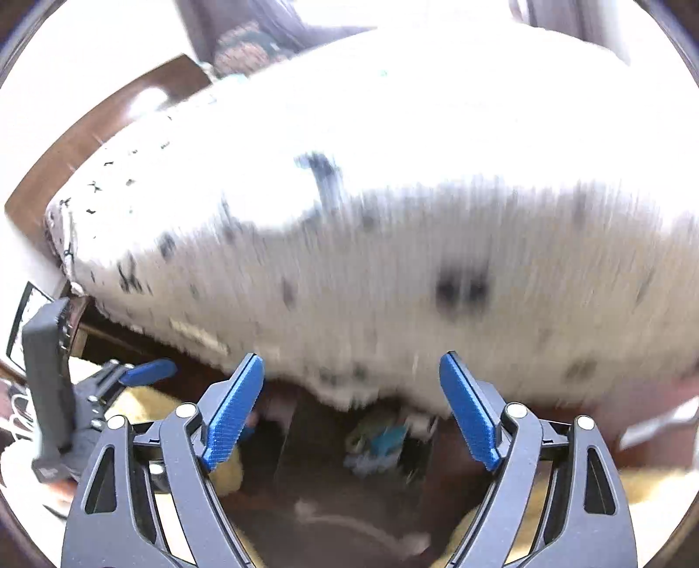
Distance of the spot at (395,314) from camera < 30cm? Write 1 for yes and 0 for no.
1
Need depth of the spot at (434,172) from the camera. Answer in centimetres.
about 12.1cm
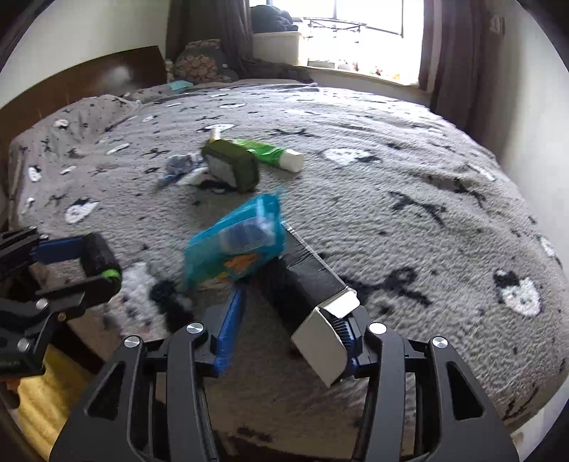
Distance of the spot at (387,336) from camera < 3cm? Write 1 for yes and 0 for no.
0
Need depth of the spot at (132,161) from the camera. Answer in centimetres.
about 35.6cm
